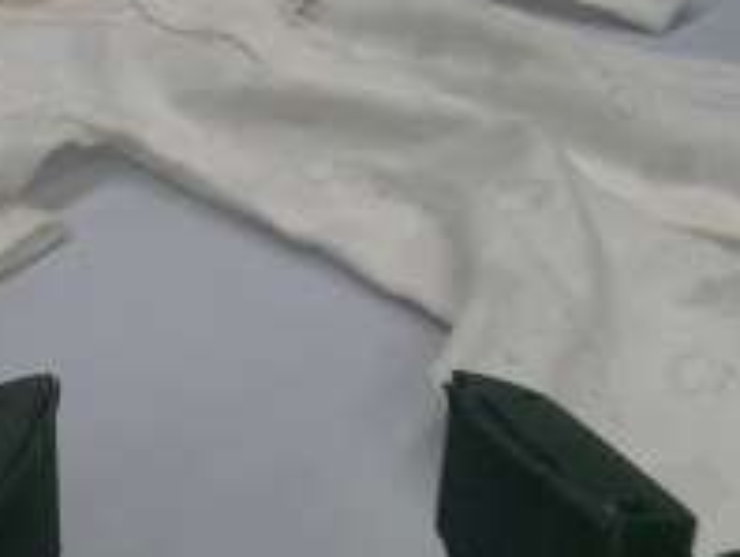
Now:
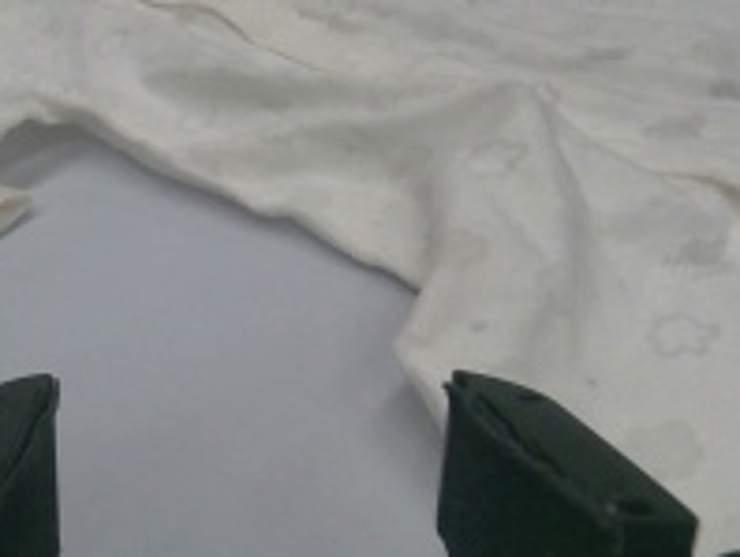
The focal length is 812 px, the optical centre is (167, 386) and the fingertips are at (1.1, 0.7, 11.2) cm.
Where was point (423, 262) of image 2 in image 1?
[452, 296]
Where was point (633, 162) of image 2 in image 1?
[641, 209]
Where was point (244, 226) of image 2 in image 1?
[276, 253]
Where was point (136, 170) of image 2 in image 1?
[171, 192]
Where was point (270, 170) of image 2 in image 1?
[303, 197]
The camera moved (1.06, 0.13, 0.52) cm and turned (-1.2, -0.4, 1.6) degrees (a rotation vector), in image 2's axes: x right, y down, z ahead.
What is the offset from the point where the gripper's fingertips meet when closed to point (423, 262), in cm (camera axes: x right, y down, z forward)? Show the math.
In image 1: (452, 296)
Lens distortion: small
With the camera's turn undone = (452, 296) rotated by (1.2, 0.4, -1.6) degrees = (456, 270)
Disparity in x = 456 - 423 = 33 px
Pixels from centre = 456 - 167 = 289 px
Depth = (focal length · move right - pixels from centre · move ahead) / disparity = (812 · 1.06 - 289 · 0.52) / 33 = (860.72 - 150.28) / 33 = 710.44 / 33 = 21.5 cm
Right of the camera = (x - centre x) · depth / focal length = (423 - 167) · 21.5 / 812 = 6.8 cm
Down from the camera = (y - centre y) · depth / focal length = (262 - 386) · 21.5 / 812 = -3.3 cm
Offset = (right, down, depth) - fingertips = (6.8, -3.3, 21.5) - (1.1, 0.7, 11.2) = (5.7, -4.0, 10.3) cm
Would the fingertips close on that exact spot? no
